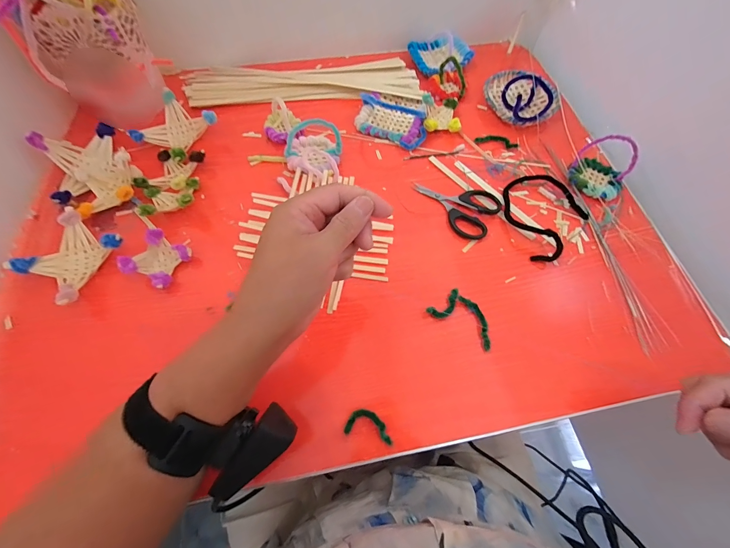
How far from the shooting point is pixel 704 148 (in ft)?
1.154

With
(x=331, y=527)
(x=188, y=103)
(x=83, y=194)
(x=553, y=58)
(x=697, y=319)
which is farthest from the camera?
(x=553, y=58)

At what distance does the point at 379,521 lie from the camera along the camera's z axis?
25.7 centimetres

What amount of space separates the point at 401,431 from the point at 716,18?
0.504 m

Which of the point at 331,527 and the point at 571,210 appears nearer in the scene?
the point at 331,527

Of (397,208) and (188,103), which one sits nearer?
(397,208)

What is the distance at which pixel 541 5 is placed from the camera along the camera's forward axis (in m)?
0.542

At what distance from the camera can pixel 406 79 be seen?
0.491m

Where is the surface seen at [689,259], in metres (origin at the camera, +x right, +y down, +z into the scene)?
(0.457, -0.021, 0.434)

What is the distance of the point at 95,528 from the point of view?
172mm

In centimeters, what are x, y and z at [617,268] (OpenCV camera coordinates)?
(29.9, -0.6, 36.5)

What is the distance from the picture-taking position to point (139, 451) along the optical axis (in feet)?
0.615

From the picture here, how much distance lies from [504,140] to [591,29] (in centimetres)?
23.5

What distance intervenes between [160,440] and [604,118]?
69.3 centimetres

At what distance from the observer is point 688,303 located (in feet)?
1.154

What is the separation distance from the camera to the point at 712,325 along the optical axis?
1.105ft

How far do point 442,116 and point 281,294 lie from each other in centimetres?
40.3

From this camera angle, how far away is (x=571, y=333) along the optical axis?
0.333 meters

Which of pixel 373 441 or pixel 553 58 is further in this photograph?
pixel 553 58

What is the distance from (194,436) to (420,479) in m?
0.208

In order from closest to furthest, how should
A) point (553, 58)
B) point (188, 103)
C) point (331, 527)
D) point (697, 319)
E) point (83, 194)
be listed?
1. point (331, 527)
2. point (697, 319)
3. point (83, 194)
4. point (188, 103)
5. point (553, 58)

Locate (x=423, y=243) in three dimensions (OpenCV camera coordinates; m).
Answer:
(0.071, -0.038, 0.373)

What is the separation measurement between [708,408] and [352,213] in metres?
0.295
